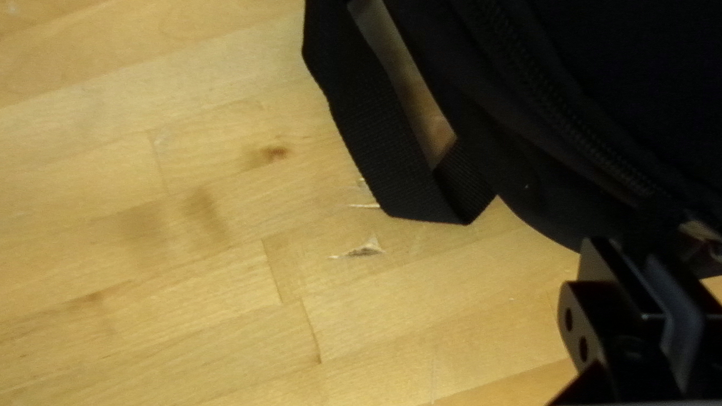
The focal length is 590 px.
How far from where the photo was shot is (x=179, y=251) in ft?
0.792

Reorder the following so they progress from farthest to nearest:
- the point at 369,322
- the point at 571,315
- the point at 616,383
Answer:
1. the point at 369,322
2. the point at 571,315
3. the point at 616,383

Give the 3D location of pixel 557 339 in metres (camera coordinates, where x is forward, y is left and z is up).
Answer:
(0.230, -0.079, -0.055)

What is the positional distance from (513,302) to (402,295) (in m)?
0.045

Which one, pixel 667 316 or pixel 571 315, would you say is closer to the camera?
pixel 667 316

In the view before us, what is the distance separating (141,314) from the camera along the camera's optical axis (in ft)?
0.789

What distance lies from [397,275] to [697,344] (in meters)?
0.131

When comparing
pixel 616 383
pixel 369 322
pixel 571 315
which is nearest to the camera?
pixel 616 383

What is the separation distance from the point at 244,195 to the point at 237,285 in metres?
0.036

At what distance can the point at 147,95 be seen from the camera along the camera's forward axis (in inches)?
9.71

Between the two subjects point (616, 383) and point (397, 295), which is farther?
point (397, 295)

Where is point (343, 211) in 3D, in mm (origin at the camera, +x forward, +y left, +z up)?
(239, 7, -4)

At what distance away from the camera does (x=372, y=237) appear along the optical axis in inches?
9.34

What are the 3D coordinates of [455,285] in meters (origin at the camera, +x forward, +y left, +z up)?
(0.234, -0.038, -0.033)

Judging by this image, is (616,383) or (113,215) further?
(113,215)

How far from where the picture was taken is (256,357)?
0.236 meters

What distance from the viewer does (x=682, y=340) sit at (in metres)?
0.118

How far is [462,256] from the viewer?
235mm

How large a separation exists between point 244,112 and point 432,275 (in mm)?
101

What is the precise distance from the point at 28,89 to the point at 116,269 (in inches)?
3.24

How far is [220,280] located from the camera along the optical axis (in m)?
0.240

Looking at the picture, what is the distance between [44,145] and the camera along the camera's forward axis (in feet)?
0.813

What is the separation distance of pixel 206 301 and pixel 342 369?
0.202 feet
